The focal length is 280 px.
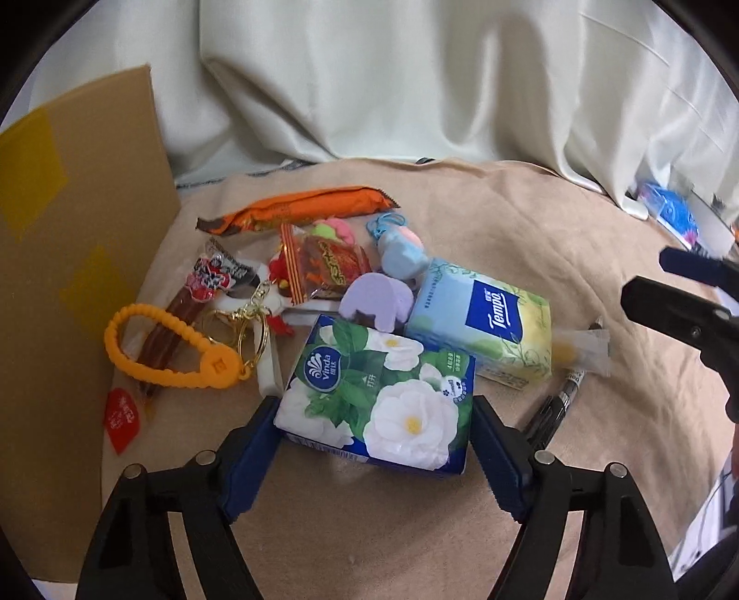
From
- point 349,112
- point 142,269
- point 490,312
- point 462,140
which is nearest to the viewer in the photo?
point 490,312

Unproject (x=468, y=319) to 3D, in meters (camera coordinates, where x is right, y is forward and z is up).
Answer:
(0.042, 0.122, 0.001)

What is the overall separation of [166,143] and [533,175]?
442 mm

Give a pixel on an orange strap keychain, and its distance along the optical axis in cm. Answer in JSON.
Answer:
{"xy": [161, 345], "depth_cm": 11.8}

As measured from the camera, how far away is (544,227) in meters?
0.223

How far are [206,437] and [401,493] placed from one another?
9.1 cm

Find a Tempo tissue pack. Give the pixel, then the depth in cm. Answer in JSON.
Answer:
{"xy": [485, 318], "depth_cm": 12.3}

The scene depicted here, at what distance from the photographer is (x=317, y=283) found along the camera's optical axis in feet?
0.415

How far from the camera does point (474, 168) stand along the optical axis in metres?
0.269

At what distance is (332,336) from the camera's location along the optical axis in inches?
4.39

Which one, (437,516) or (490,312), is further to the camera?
(490,312)

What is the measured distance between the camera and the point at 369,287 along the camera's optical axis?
4.81 inches

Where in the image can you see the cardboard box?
(78, 259)

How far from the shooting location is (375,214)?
21.0cm

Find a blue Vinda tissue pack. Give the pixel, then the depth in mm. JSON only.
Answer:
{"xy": [383, 393], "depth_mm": 100}

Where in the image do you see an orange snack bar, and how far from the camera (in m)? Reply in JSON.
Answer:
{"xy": [305, 207], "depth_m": 0.172}

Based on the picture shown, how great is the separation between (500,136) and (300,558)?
45.8cm

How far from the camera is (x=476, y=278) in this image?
13.9cm

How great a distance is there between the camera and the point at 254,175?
0.853 ft

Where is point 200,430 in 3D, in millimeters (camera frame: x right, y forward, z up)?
(-83, 109, -51)

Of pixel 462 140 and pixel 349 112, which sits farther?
pixel 462 140

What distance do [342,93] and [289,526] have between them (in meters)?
0.343

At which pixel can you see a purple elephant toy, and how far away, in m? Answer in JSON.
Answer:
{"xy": [376, 300], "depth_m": 0.121}
